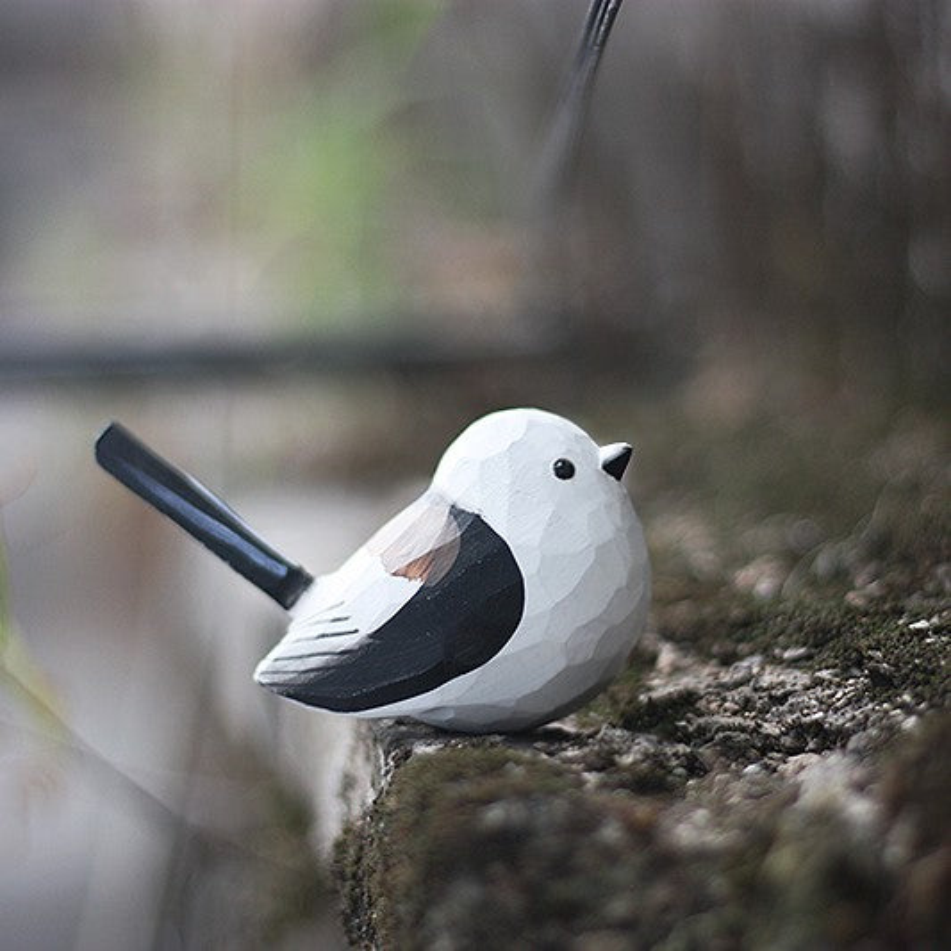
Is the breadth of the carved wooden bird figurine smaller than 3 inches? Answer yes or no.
Yes
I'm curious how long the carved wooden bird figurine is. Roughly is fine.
4 inches
